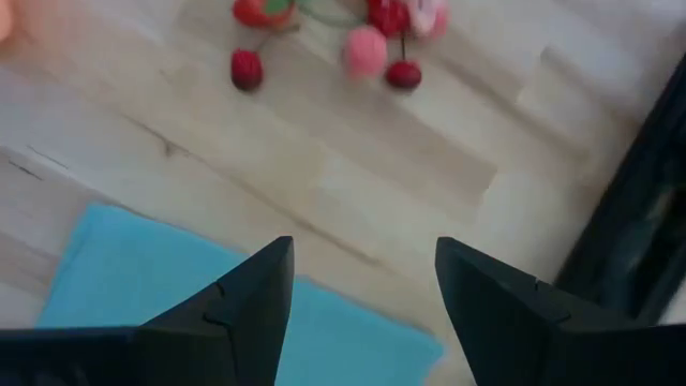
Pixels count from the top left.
Which way, left or right, should the view swing so the shot moves off the pink-orange ball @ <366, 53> and onto the red cherry @ <247, 63>?

left

An instruction says 'move ___ from the red cherry @ <247, 63> to reach the pink-orange ball' in the camera's view. Which word would make it wrong, left or right?

left

